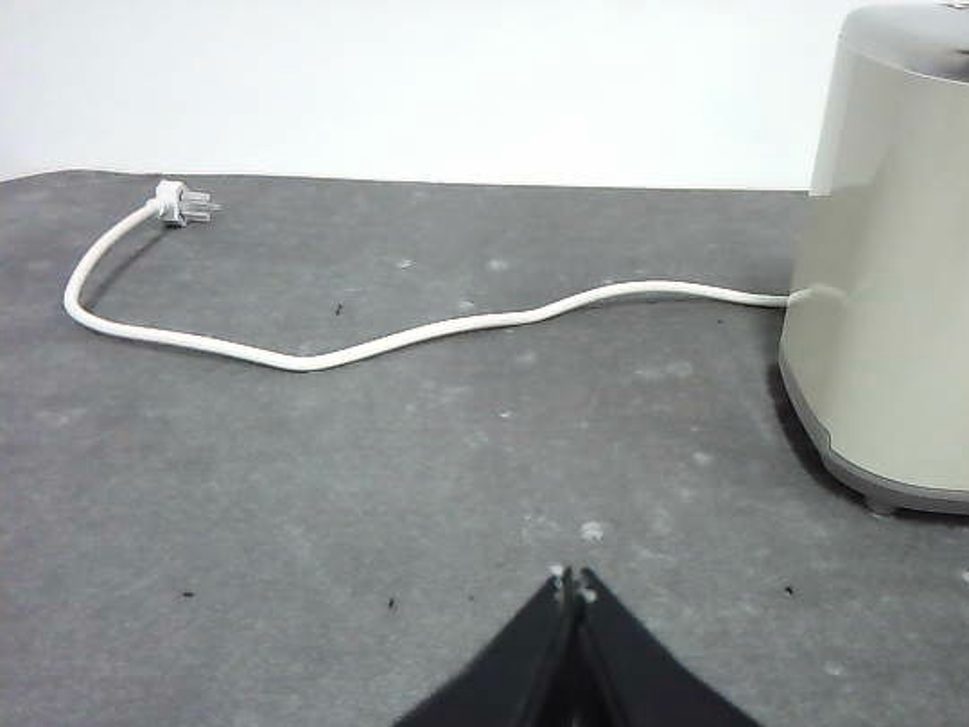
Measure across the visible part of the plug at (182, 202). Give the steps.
Real size ≈ 3.9 cm
Endpoints: (157, 202), (210, 202)
Apparent size = 210 − 157 = 53 px
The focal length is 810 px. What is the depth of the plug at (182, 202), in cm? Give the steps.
Depth = focal length × real size / apparent size = 810 × 3.9 / 53 = 59.6 cm
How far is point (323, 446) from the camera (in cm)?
37.3
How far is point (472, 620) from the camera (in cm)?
28.5
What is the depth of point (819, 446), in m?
0.354
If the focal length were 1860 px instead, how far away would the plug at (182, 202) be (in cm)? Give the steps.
Depth = focal length × real size / apparent size = 1860 × 3.9 / 53 = 136.9 cm
